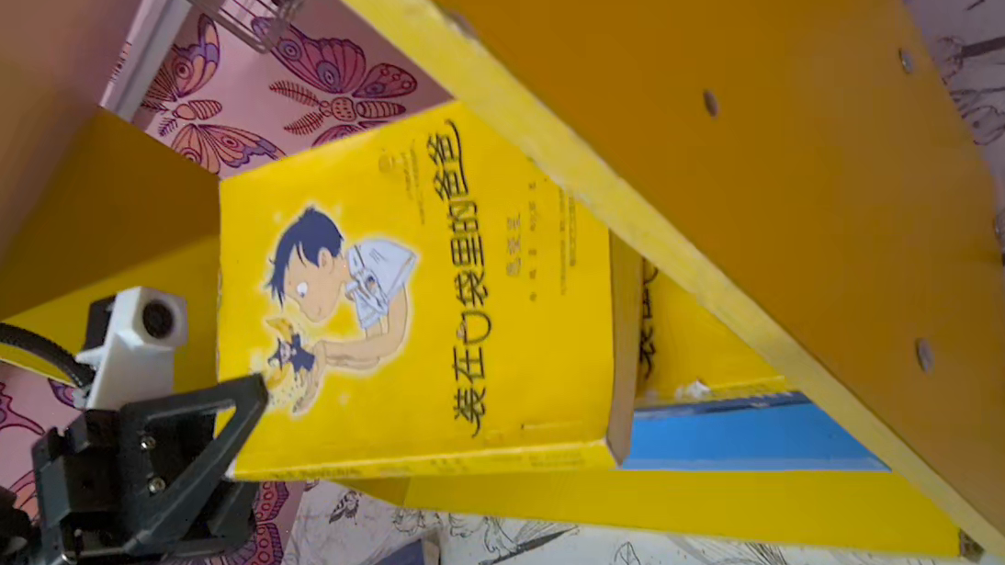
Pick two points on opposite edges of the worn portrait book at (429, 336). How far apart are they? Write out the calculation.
True size ≈ 14.2 cm
Opposite edges: (421, 113), (435, 474)
Size in pixels = √((435 - 421)² + (474 - 113)²) = 361 px
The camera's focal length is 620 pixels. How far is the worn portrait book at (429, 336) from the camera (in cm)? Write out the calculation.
Depth = focal length × true size / size in pixels = 620 × 14.2 / 361 = 24.4 cm
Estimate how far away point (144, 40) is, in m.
0.642
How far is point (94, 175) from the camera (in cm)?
50.0
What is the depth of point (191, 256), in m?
0.539
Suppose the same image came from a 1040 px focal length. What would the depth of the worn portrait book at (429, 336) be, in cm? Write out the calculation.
Depth = focal length × true size / size in pixels = 1040 × 14.2 / 361 = 40.9 cm
